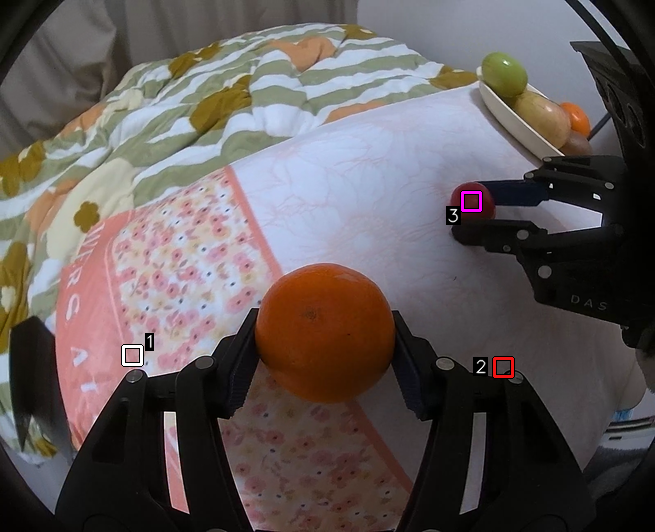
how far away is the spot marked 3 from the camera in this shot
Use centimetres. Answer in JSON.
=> {"answer_cm": 13.4}
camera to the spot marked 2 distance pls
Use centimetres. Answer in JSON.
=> {"answer_cm": 11.3}
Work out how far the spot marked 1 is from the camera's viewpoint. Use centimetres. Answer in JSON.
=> {"answer_cm": 11.0}
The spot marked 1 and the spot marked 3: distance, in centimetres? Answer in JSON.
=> {"answer_cm": 22.8}
